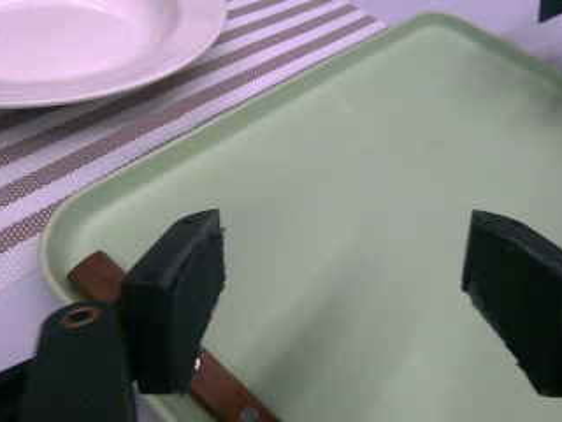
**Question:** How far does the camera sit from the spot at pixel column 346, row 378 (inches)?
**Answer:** 5.9in

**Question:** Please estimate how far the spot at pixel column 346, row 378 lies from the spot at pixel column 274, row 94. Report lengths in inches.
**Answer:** 6.5in

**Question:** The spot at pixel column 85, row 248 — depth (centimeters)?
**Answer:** 17.0cm

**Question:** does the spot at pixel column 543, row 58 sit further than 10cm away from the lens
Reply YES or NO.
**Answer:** YES

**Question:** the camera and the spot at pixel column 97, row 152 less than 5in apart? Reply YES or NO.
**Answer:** NO

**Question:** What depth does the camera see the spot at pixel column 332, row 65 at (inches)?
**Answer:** 10.5in

